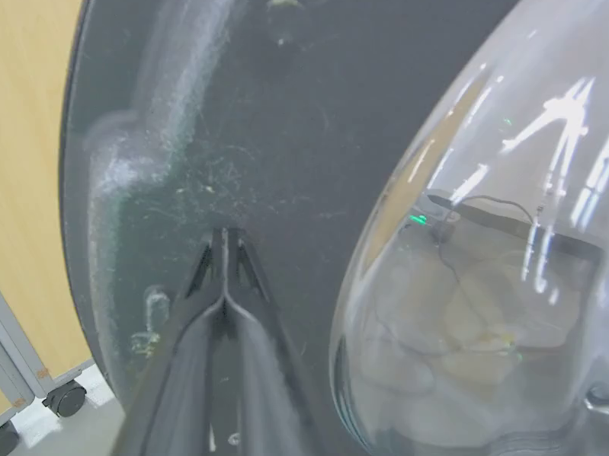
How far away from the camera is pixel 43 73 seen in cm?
36.3

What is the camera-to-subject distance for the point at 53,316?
0.52 metres

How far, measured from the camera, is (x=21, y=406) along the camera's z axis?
0.54 meters

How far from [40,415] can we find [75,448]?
9.8cm

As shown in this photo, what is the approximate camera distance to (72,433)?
598 millimetres

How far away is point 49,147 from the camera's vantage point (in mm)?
402

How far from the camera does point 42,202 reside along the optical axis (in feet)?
1.39

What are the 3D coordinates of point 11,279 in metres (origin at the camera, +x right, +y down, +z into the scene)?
(-0.392, 0.071, 0.437)

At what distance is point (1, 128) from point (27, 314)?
28.0cm

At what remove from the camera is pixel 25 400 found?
544 mm

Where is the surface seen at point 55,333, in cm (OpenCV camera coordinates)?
(-39.4, 17.0, 53.2)

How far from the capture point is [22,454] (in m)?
0.55
